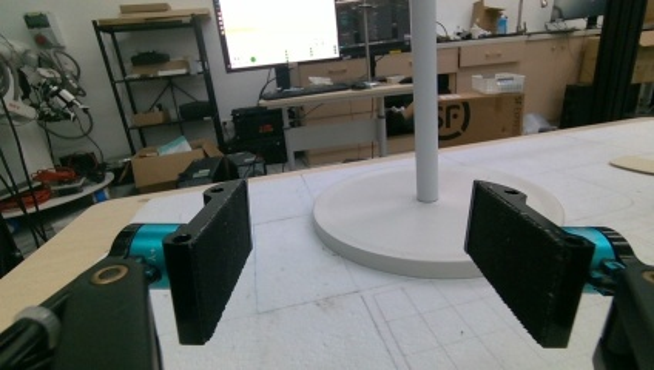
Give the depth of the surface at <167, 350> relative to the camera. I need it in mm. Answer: 179 millimeters
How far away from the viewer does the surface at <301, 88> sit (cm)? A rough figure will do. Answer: 178 centimeters
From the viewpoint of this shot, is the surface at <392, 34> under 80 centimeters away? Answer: no
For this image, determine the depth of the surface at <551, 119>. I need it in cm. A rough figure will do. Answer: 293 centimeters
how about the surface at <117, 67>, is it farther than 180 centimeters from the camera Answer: yes
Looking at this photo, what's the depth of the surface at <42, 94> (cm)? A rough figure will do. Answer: 225 centimeters
